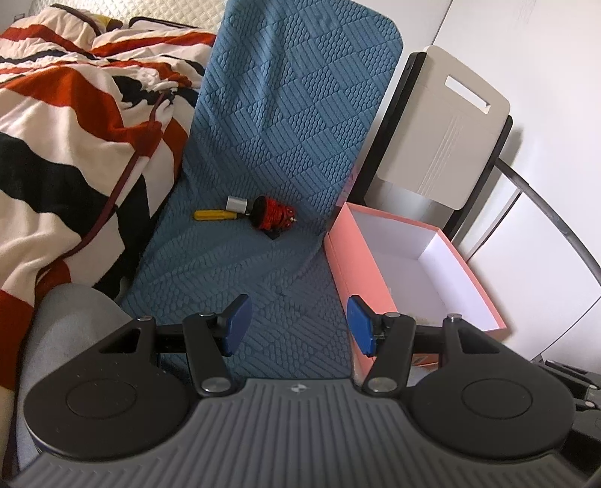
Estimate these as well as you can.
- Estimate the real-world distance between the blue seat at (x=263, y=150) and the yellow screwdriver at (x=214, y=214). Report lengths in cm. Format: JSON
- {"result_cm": 17.6}
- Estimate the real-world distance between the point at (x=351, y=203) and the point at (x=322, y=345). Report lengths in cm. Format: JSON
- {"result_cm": 34.7}
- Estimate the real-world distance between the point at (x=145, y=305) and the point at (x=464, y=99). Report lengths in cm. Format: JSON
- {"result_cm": 74.7}
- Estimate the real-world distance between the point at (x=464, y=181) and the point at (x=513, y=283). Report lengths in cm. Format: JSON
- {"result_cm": 29.2}
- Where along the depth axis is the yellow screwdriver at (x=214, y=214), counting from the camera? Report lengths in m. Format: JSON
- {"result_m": 0.602}
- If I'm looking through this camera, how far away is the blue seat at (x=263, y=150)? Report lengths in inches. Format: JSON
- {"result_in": 22.8}
